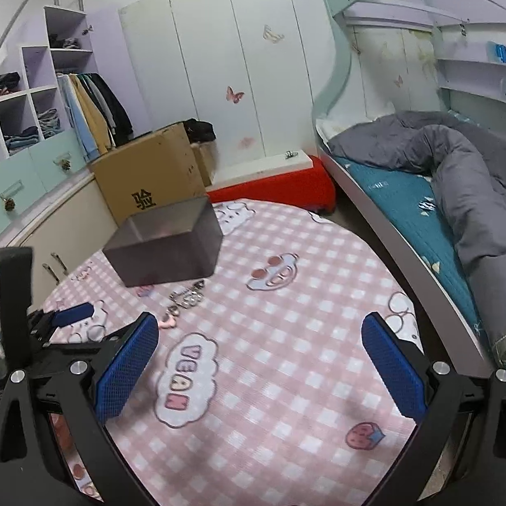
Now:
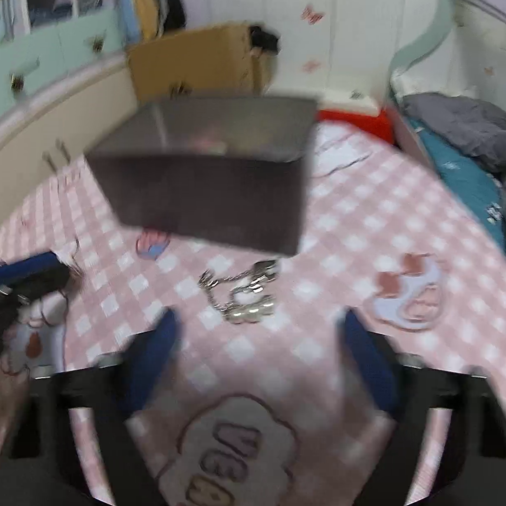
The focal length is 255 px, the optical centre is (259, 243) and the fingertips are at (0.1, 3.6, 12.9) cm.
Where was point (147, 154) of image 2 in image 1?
[134, 244]
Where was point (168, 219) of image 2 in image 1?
[150, 278]
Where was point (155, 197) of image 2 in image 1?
[142, 268]
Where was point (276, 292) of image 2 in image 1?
[203, 292]
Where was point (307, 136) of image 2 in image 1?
[203, 215]
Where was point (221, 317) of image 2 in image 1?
[181, 308]
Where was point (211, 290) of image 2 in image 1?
[175, 300]
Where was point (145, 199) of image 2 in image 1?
[138, 270]
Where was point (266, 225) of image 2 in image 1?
[192, 263]
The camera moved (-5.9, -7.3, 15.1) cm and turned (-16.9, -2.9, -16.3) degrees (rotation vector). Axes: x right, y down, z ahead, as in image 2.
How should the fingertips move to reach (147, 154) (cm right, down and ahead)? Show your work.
In image 1: (134, 244)
Lens distortion: too large to triangulate
Depth by eye ≈ 11.6 cm
Right of the camera ≈ -5.8 cm
Down from the camera ≈ -4.6 cm
Offset = (right, down, depth) - fingertips = (-5.8, -4.6, 11.6) - (0.1, 3.6, 12.9) = (-5.9, -8.2, -1.3) cm
Between the fingers? no
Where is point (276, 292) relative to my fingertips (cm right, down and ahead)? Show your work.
In image 1: (203, 292)
Lens distortion: small
With the camera's turn undone = (203, 292) rotated by (16.9, 2.9, 16.3) degrees = (216, 201)
Shift in y = 201 - 292 = -91 px
Pixels from centre = 201 - 243 = -42 px
Depth = (focal length * move down - pixels from centre * move ahead) / shift = (255 * (-7.3) - (-42) * 15.1) / (-91) = (-1861.5 - (-634.2)) / (-91) = -1227.3 / (-91) = 13.5 cm
Right of the camera = (x - centre x) * depth / focal length = (276 - 259) * 13.5 / 255 = 0.9 cm
Down from the camera = (y - centre y) * depth / focal length = (292 - 243) * 13.5 / 255 = 2.6 cm
Offset = (right, down, depth) - fingertips = (0.9, 2.6, 13.5) - (0.1, 3.6, 12.9) = (0.8, -1.0, 0.6) cm
Between the fingers? maybe
